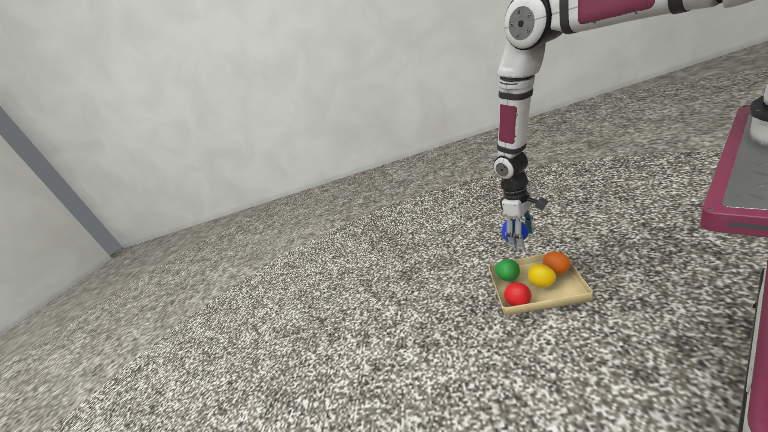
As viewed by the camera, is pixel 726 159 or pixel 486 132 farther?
pixel 486 132

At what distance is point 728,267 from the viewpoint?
850 millimetres

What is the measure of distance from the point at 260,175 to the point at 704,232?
10.110 ft

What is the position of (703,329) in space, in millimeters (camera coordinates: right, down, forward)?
(781, 277, 735)

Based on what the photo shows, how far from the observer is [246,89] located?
103.82 inches

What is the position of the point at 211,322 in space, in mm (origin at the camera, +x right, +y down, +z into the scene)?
(-863, 533, 1505)

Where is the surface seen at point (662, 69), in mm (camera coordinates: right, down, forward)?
(2233, -1175, 2413)

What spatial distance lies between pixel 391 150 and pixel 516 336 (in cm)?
219.1

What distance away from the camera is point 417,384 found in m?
0.860

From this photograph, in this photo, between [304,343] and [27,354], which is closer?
[304,343]

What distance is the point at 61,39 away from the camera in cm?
252.6

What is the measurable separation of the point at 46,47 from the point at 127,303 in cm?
236.8

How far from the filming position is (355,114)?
8.824ft

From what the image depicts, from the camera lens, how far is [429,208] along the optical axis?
70.02 inches

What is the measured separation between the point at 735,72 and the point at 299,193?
11.168 ft

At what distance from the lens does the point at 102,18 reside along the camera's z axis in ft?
8.005

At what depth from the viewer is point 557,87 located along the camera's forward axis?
2.510 meters

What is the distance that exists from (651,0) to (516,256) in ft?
2.927

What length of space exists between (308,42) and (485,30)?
1.410m

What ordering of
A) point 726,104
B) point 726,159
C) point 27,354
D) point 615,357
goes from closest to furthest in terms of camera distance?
point 726,159, point 615,357, point 726,104, point 27,354

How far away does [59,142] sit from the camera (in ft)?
9.673

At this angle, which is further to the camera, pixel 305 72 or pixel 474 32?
pixel 305 72

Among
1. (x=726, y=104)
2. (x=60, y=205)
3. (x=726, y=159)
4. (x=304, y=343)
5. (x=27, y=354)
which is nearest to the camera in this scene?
(x=726, y=159)
